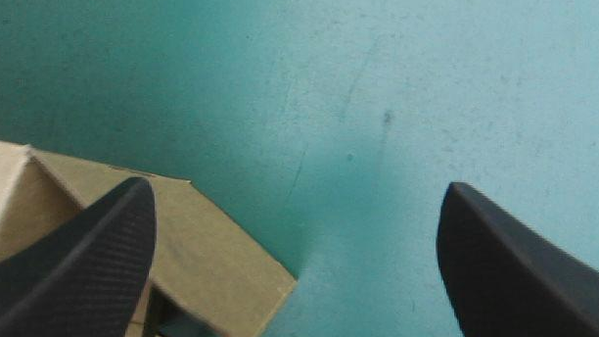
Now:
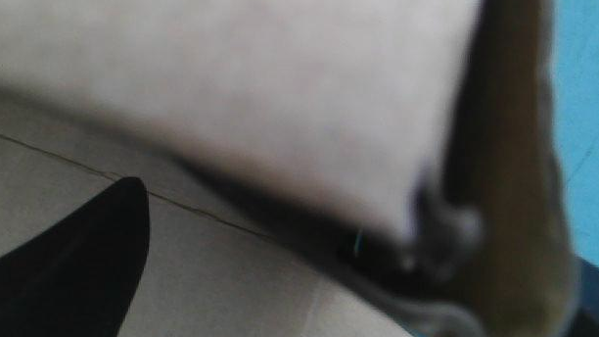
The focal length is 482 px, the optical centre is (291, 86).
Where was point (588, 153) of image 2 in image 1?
[299, 169]
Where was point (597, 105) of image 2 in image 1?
[299, 136]
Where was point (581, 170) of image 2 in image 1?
[296, 182]
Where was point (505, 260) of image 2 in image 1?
on the gripper
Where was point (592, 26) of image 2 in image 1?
[288, 84]
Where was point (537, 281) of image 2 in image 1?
on the gripper
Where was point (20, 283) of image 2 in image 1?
on the gripper
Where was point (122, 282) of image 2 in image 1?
on the gripper
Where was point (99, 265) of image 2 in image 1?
on the gripper
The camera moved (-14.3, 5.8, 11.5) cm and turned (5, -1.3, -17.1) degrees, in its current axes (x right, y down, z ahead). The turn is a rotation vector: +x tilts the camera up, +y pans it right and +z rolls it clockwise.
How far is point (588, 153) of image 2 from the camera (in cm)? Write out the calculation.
Match in image 1: (299, 169)
Lens distortion: small
With the camera's turn undone = (299, 169) rotated by (-5, 1.3, 17.1) degrees = (278, 213)
Parallax in x = 278 - 588 = -310 px
Pixels from centre = 278 - 291 = -13 px
Depth = (focal length * move right - pixels from centre * move ahead) / parallax = (482 * (-14.3) - (-13) * 11.5) / (-310) = (-6892.6 - (-149.5)) / (-310) = -6743.1 / (-310) = 21.8 cm
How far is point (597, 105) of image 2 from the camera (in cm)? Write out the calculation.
Match in image 1: (299, 136)
Lens distortion: small
With the camera's turn undone = (299, 136) rotated by (-5, 1.3, 17.1) degrees = (288, 180)
Parallax in x = 288 - 597 = -309 px
Pixels from centre = 288 - 291 = -3 px
Depth = (focal length * move right - pixels from centre * move ahead) / parallax = (482 * (-14.3) - (-3) * 11.5) / (-309) = (-6892.6 - (-34.5)) / (-309) = -6858.1 / (-309) = 22.2 cm
